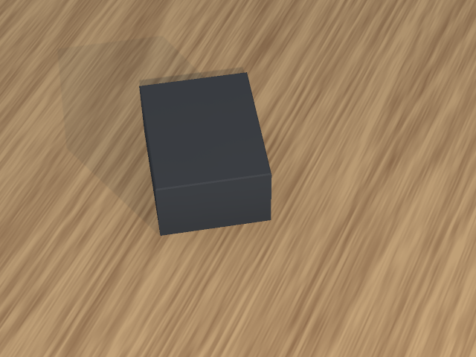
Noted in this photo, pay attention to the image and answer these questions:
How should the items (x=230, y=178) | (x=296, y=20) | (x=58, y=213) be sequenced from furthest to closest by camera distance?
(x=296, y=20) → (x=58, y=213) → (x=230, y=178)

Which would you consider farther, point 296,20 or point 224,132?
point 296,20

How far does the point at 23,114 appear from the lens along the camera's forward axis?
0.764 m

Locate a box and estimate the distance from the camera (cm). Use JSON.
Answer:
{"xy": [206, 154], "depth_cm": 67.9}

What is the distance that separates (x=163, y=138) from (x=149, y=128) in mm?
12

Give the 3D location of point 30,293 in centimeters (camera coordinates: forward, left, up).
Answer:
(67.3, 12.4, -6.8)

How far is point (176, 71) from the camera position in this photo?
788 mm

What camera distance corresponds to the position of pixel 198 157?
2.223 feet

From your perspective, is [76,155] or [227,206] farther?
[76,155]

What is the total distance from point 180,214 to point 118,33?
0.614ft

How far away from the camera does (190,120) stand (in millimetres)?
697

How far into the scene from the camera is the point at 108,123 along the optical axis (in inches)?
29.82

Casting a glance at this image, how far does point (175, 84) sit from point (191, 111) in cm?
2.5

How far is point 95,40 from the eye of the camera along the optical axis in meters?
0.808

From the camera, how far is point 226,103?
0.705 metres

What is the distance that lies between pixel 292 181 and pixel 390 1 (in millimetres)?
186

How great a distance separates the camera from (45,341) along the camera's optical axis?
25.65 inches

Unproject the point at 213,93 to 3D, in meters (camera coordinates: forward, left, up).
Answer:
(0.711, 0.015, 0.054)
